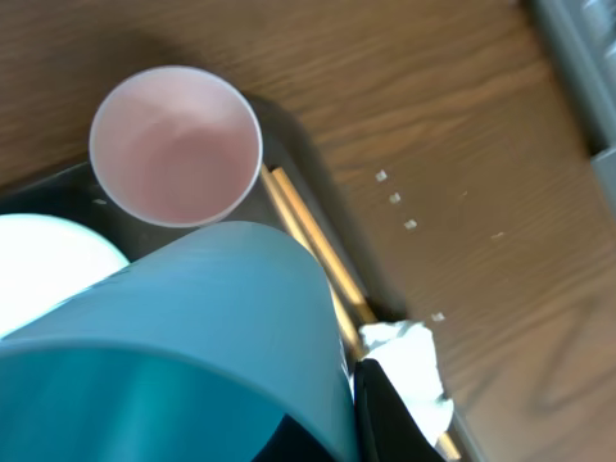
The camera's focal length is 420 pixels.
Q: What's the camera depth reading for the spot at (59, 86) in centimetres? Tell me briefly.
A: Looks like 27.7 cm.
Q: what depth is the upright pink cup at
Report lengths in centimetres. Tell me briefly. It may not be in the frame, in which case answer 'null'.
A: Close to 27.3 cm.
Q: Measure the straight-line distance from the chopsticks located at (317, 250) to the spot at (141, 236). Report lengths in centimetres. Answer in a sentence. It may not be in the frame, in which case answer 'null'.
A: I get 11.2 cm.
